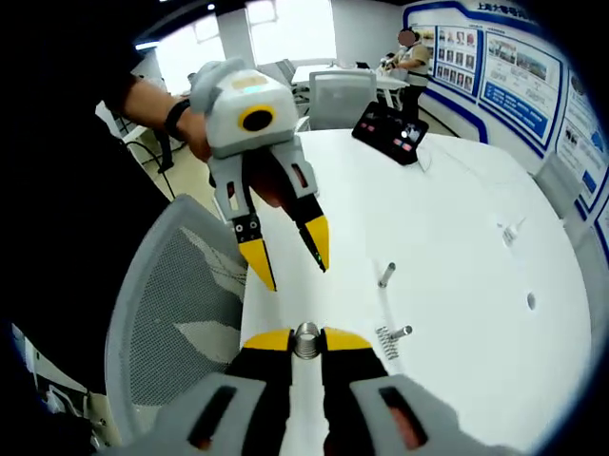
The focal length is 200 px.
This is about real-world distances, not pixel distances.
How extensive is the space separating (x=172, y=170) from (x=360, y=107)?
2544mm

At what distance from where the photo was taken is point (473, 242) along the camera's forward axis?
31.6 centimetres

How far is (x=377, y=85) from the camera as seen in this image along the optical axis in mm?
1427

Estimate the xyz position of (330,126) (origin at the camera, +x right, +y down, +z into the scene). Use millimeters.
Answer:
(156, -745, 1226)

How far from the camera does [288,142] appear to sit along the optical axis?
172 millimetres

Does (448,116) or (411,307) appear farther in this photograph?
(448,116)

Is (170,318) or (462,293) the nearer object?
(170,318)

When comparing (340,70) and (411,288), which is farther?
(340,70)

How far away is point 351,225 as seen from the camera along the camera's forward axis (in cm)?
37.1

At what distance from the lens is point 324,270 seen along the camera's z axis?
0.574 ft

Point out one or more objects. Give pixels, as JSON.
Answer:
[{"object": "spring", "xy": [306, 340]}]

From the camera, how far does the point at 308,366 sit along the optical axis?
0.232 metres

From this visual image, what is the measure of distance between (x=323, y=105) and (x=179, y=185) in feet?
6.096

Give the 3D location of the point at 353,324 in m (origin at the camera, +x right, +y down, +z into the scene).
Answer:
(0.065, 0.129, 0.263)

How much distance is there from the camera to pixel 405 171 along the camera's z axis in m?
0.465

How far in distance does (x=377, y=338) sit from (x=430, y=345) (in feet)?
0.290

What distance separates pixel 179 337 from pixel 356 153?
23.36 inches

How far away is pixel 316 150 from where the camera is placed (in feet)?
1.815
